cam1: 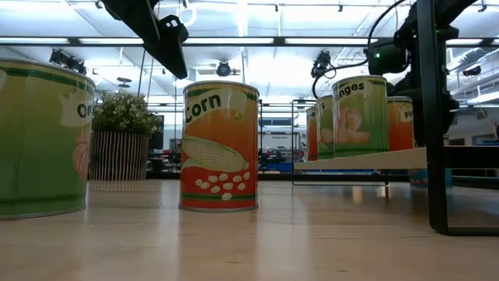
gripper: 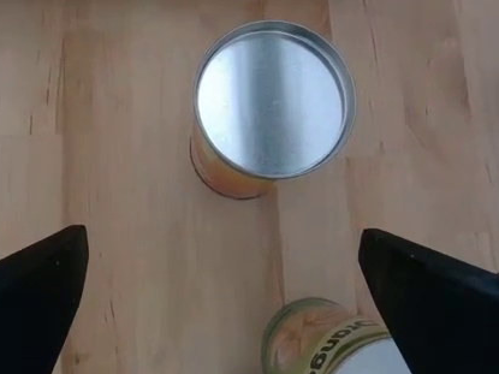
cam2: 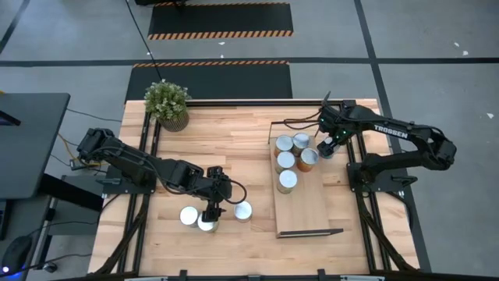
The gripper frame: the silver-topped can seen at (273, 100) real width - 7 centimetres
